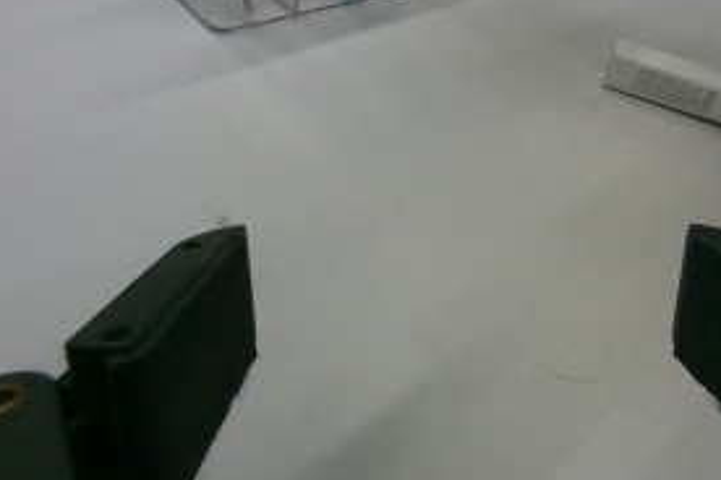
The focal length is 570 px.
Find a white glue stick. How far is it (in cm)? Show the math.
Location: (649, 74)
Edges: (694, 113), (709, 69)
Size in the image = sqrt((709 - 694)^2 + (113 - 69)^2) = 46 px
Real size ≈ 2.2 cm
Distance from the camera = focal length * real size / size in the image = 570 * 2.2 / 46 = 27.3 cm
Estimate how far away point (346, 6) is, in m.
0.300
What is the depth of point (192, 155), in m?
0.203
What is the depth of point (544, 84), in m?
0.281
